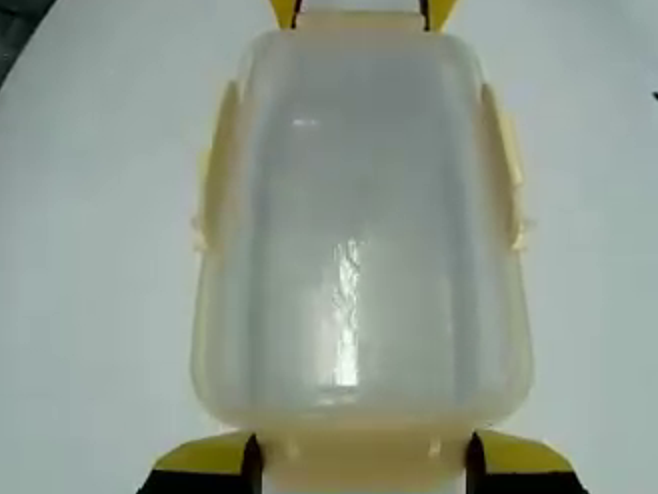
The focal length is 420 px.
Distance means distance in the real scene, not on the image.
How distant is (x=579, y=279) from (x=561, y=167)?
7.5cm

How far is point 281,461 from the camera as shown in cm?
11.3

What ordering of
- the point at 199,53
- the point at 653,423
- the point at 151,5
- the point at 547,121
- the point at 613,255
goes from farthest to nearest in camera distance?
1. the point at 151,5
2. the point at 199,53
3. the point at 547,121
4. the point at 613,255
5. the point at 653,423

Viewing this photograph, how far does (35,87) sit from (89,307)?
0.220 metres

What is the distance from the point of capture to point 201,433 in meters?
0.185

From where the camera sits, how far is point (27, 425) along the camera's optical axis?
0.597 feet

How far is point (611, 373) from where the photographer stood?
0.188 metres

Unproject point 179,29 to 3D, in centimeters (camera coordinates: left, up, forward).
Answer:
(12.3, 17.5, 29.4)

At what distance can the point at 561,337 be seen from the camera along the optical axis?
19.7 centimetres

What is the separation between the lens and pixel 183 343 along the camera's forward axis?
0.663 ft

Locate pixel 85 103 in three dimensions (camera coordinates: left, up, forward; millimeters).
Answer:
(186, 108, 268)

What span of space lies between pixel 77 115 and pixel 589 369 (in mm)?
374

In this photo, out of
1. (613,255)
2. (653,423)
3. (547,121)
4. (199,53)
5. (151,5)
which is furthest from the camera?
(151,5)

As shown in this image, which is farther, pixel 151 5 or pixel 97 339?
pixel 151 5

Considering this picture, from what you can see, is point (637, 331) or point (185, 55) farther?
point (185, 55)

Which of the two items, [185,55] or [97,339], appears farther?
[185,55]

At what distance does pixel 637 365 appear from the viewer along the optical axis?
0.616 ft

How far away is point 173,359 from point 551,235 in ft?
0.712

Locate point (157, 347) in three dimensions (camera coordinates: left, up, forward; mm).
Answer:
(89, -51, 201)

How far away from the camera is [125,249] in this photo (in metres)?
0.222

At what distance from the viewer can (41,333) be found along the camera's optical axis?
203 millimetres

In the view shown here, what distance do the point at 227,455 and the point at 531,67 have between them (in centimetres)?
31.2
